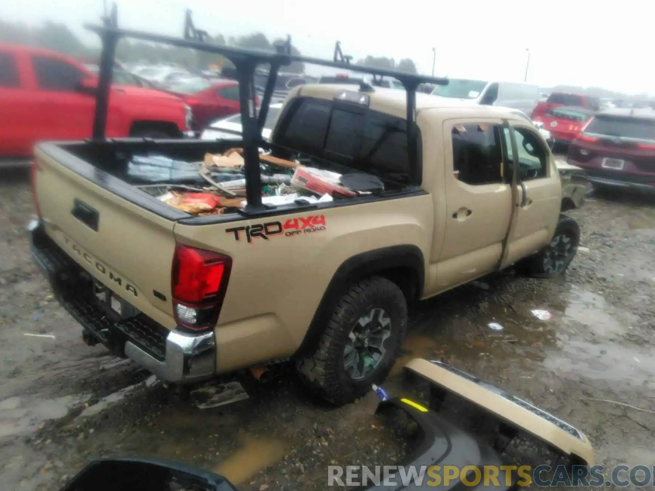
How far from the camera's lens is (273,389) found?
3.30 m

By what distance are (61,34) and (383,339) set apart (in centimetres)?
641

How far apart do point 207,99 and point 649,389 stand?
9.09m

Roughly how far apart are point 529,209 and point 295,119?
6.85 ft

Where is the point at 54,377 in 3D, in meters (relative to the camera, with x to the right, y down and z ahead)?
(-1.70, 0.82, 3.27)

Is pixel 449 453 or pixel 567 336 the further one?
pixel 567 336

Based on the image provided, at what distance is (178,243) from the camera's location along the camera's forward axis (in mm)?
2204

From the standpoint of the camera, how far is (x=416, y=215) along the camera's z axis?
3.19 meters

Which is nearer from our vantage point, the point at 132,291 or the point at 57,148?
the point at 132,291

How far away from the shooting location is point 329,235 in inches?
105

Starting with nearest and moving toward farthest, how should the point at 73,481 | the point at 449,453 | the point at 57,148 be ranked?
1. the point at 73,481
2. the point at 449,453
3. the point at 57,148

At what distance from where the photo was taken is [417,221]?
319 centimetres

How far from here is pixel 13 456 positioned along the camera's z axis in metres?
2.64

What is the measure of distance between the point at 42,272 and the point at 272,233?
1.63 m

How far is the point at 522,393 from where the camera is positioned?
3.52m

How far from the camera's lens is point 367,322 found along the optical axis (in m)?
3.08

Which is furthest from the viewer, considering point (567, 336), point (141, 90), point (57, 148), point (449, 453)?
point (141, 90)

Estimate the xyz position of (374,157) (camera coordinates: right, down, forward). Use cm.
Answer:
(34, -62, 367)

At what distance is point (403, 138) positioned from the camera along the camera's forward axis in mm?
3466

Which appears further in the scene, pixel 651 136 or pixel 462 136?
pixel 651 136

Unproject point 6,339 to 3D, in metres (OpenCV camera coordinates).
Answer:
(-2.21, 0.65, 3.63)

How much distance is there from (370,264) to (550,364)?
6.30 feet

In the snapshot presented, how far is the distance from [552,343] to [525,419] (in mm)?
1703
